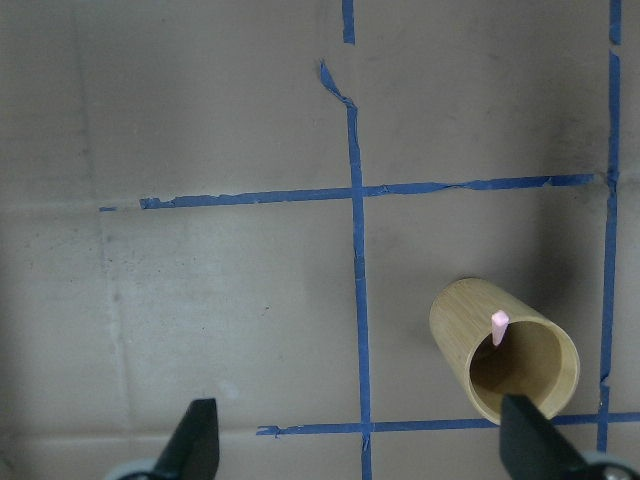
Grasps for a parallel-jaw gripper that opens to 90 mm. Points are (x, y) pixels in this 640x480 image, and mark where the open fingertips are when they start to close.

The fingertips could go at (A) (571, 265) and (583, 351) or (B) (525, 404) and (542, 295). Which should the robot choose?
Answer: B

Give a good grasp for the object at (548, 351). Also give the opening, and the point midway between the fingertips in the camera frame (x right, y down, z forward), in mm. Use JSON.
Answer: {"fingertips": [[501, 410], [542, 303]], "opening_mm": 90, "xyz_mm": [150, 93, 354]}

